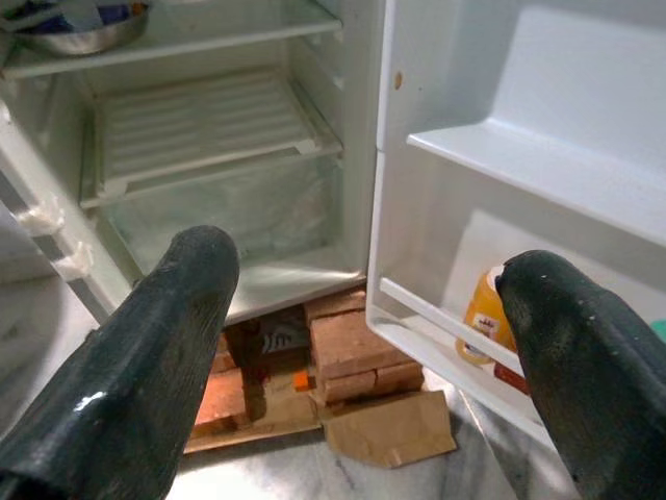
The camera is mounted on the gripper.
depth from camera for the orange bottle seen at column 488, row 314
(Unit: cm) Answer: 48.4
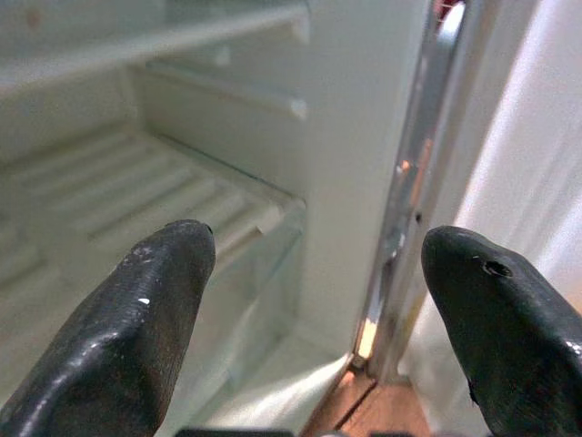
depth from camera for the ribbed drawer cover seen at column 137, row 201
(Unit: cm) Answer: 34.1
